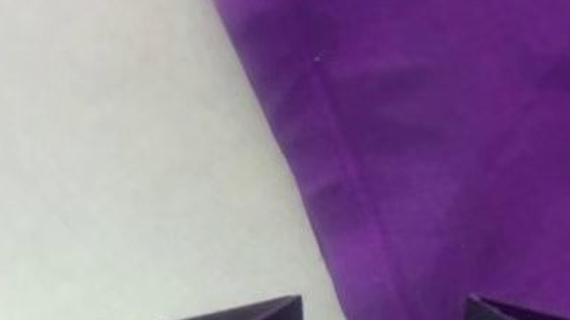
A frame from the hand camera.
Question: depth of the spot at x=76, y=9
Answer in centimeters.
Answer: Approximately 12.7 cm.

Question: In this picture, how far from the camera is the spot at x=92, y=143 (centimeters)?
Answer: Approximately 13.3 cm.

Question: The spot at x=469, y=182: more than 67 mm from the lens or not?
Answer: Yes.

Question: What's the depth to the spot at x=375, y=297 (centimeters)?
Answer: Approximately 12.4 cm.

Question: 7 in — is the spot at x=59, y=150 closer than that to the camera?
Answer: Yes.

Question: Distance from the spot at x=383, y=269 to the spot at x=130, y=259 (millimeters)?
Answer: Approximately 72 mm.

